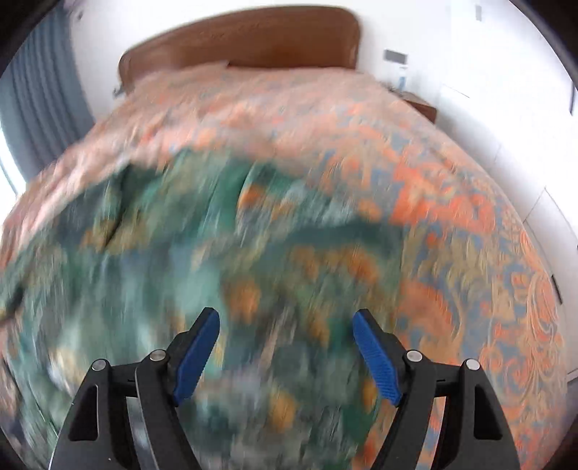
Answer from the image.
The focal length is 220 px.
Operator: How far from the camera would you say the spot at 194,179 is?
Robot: About 235 millimetres.
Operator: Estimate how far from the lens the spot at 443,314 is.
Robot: Somewhere near 150 millimetres.
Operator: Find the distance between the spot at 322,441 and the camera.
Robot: The camera is 99 millimetres from the spot at 322,441.
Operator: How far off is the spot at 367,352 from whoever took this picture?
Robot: Maybe 89 millimetres.
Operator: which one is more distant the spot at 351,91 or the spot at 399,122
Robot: The spot at 351,91 is the farther one.
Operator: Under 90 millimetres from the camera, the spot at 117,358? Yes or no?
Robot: no
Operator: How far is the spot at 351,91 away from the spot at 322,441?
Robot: That's roughly 856 millimetres.
